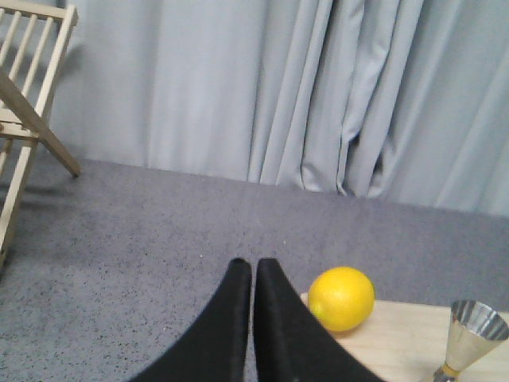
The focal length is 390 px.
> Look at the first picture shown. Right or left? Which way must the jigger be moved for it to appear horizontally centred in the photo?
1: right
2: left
2
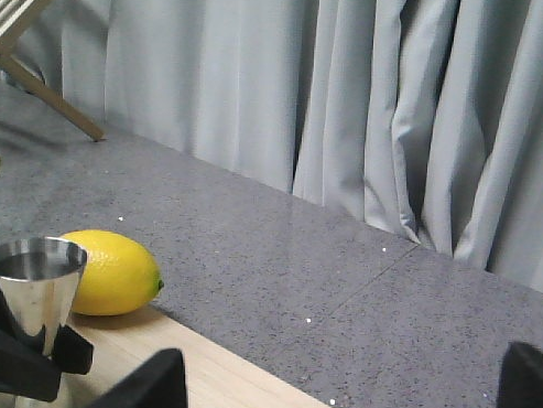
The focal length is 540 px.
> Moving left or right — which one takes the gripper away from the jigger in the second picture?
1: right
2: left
1
